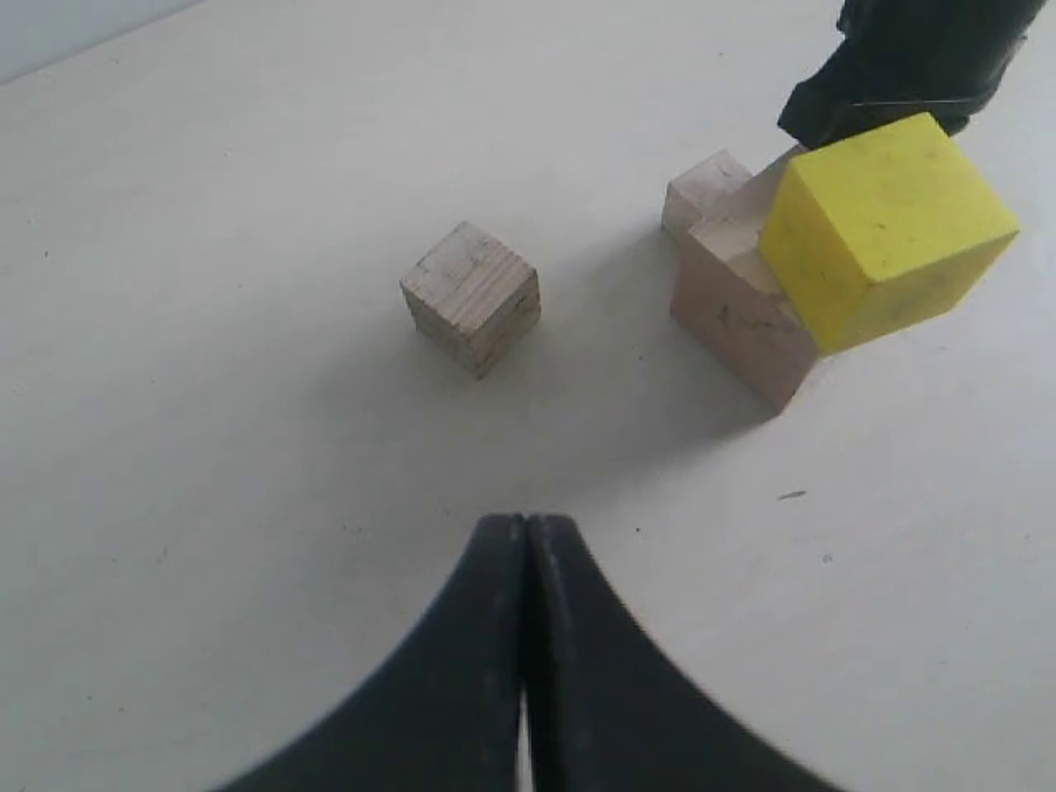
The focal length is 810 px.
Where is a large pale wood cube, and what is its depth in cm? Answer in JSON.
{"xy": [743, 314], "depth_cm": 37.9}
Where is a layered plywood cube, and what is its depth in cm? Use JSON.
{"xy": [472, 297], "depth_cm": 39.6}
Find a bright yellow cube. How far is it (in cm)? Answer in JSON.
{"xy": [883, 223], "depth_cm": 28.6}
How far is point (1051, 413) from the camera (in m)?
0.404
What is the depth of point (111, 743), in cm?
36.6
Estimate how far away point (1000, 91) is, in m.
0.489
